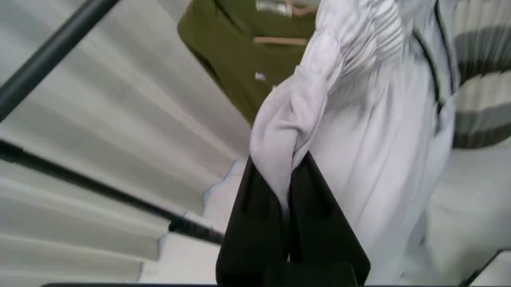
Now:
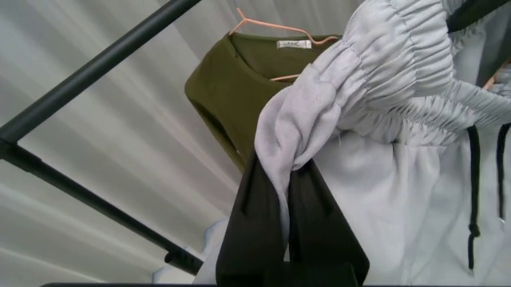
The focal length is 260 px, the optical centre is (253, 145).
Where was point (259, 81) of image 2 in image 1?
[245, 43]
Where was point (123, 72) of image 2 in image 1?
[92, 41]
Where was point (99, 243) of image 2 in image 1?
[100, 218]
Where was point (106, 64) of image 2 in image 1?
[74, 37]
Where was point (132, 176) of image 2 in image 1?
[122, 151]
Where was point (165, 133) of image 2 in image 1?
[150, 103]
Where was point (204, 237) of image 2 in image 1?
[202, 199]
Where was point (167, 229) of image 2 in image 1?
[165, 198]
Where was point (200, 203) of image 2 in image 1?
[195, 170]
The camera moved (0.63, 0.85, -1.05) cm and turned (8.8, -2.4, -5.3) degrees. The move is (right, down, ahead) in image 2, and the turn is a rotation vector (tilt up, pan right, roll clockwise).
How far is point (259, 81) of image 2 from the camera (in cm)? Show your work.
Same point in image 1: (245, 43)
Lens distortion: small
Without the rotation = (245, 43) rotated by (-8.8, 2.4, 5.3) degrees = (263, 87)
Shift in y = 87 - 81 = 6 px, too small to triangulate
Estimated depth ≈ 52.1 cm
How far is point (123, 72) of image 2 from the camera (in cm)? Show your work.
Same point in image 1: (92, 41)
Lens distortion: small
Without the rotation = (92, 41) rotated by (-8.8, 2.4, 5.3) degrees = (122, 74)
Shift in y = 74 - 72 = 2 px, too small to triangulate
Estimated depth ≈ 92.3 cm
